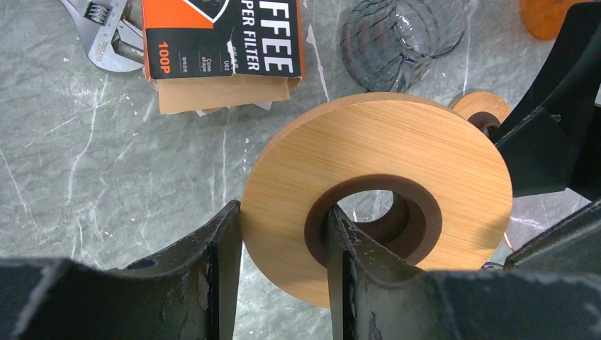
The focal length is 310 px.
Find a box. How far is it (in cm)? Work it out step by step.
Pixel: (224, 60)
Endpoints: (145, 57), (302, 50)
Apparent size = √((302 - 145)² + (57 - 50)²) = 157 px
Actual size ≈ 13.6 cm
Distance = focal length · actual size / apparent size = 310 · 13.6 / 157 = 26.9 cm
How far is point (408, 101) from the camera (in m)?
0.109
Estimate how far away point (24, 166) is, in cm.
27.6
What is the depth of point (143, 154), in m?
0.301
